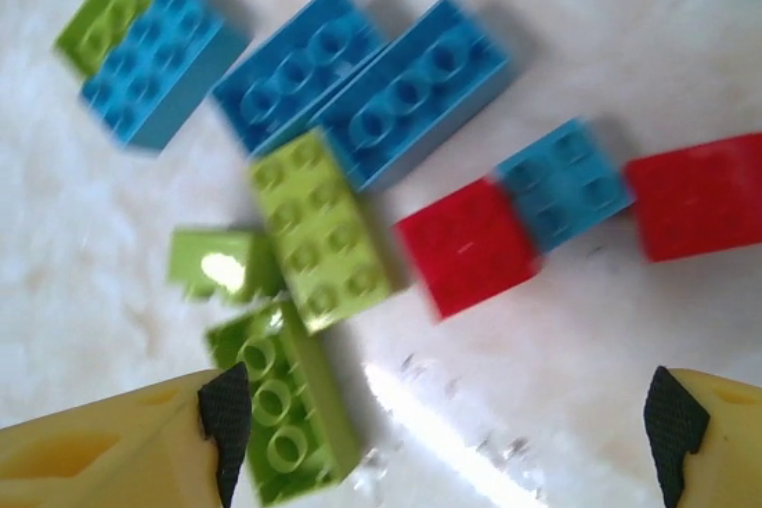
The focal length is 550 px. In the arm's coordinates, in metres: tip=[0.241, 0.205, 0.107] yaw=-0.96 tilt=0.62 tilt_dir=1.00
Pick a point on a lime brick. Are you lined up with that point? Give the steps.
Lime brick: pixel (333, 267)
Spot straight below the gripper: (518, 324)
Gap right in the picture ≈ -0.059 m
Gap up in the picture ≈ 0.020 m
Picture right, in the arm's axes = (cos(yaw), sin(yaw)) = (cos(-0.96), sin(-0.96)) = (0.574, -0.819)
Picture up, in the arm's axes = (-sin(yaw), cos(yaw)) = (0.819, 0.574)
Move = gap right × picture right + gap up × picture up = -0.059 × (0.574, -0.819) + 0.020 × (0.819, 0.574) = (-0.017, 0.060) m
New position = tip + move = (0.241, 0.205) + (-0.017, 0.060) = (0.224, 0.265) m
Length of the move = √((-0.017)² + 0.060²) = 0.062 m
Lined up (within 0.02 m)? 0.062 ≥ 0.02, so no
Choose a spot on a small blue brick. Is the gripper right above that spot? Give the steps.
Small blue brick: pixel (271, 94)
Spot straight below the gripper: (518, 324)
Gap right in the picture ≈ -0.083 m
Gap up in the picture ≈ 0.082 m
Picture right, in the arm's axes = (cos(yaw), sin(yaw)) = (cos(-0.96), sin(-0.96)) = (0.574, -0.819)
Picture up, in the arm's axes = (-sin(yaw), cos(yaw)) = (0.819, 0.574)
Move = gap right × picture right + gap up × picture up = -0.083 × (0.574, -0.819) + 0.082 × (0.819, 0.574) = (0.020, 0.115) m
New position = tip + move = (0.241, 0.205) + (0.020, 0.115) = (0.261, 0.320) m
Length of the move = √(0.020² + 0.115²) = 0.117 m
Lined up (within 0.02 m)? 0.117 ≥ 0.02, so no
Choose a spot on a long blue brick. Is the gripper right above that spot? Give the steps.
Long blue brick: pixel (176, 50)
Spot straight below the gripper: (518, 324)
Gap right in the picture ≈ -0.123 m
Gap up in the picture ≈ 0.101 m
Picture right, in the arm's axes = (cos(yaw), sin(yaw)) = (cos(-0.96), sin(-0.96)) = (0.574, -0.819)
Picture up, in the arm's axes = (-sin(yaw), cos(yaw)) = (0.819, 0.574)
Move = gap right × picture right + gap up × picture up = -0.123 × (0.574, -0.819) + 0.101 × (0.819, 0.574) = (0.012, 0.159) m
New position = tip + move = (0.241, 0.205) + (0.012, 0.159) = (0.253, 0.364) m
Length of the move = √(0.012² + 0.159²) = 0.159 m
Lined up (within 0.02 m)? 0.159 ≥ 0.02, so no
